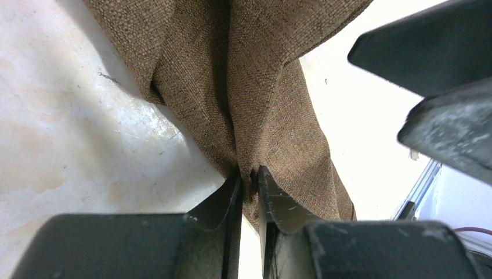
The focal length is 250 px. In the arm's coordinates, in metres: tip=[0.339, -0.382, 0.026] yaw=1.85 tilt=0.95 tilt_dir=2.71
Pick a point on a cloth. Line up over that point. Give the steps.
Cloth: at (210, 52)
Spot straight below the gripper: (239, 168)
Error right in the picture ~ -0.027 m
Error up in the picture ~ 0.065 m
Picture right, in the arm's axes = (cos(yaw), sin(yaw)) = (cos(1.85), sin(1.85)) = (-0.276, 0.961)
Picture up, in the arm's axes = (-sin(yaw), cos(yaw)) = (-0.961, -0.276)
Move = error right * picture right + error up * picture up = -0.027 * (-0.276, 0.961) + 0.065 * (-0.961, -0.276) = (-0.055, -0.044) m
New position = tip + move = (0.339, -0.382) + (-0.055, -0.044) = (0.284, -0.426) m
Length of the move = sqrt((-0.055)**2 + (-0.044)**2) = 0.070 m
Lined up to begin with (within 0.02 m)? 0.070 >= 0.02, so no
